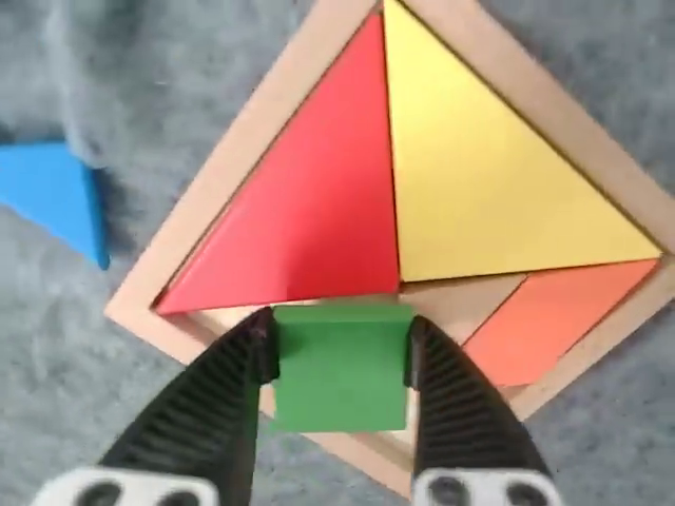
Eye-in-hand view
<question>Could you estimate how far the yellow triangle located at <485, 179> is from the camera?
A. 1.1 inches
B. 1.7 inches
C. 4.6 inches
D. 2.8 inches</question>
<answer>C</answer>
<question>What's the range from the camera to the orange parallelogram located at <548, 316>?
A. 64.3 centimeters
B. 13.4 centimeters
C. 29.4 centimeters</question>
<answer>B</answer>
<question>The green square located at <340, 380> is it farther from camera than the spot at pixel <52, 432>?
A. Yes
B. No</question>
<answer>B</answer>
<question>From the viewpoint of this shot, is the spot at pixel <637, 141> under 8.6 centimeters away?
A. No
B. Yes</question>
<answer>A</answer>
